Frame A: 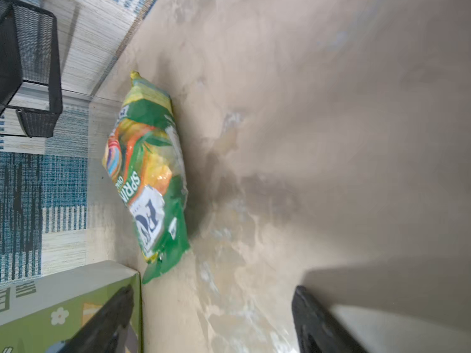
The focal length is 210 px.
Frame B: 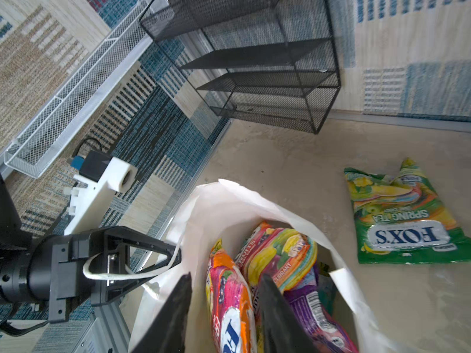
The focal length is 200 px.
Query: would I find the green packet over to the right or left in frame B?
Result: Right.
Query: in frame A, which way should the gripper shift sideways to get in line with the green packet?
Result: Left.
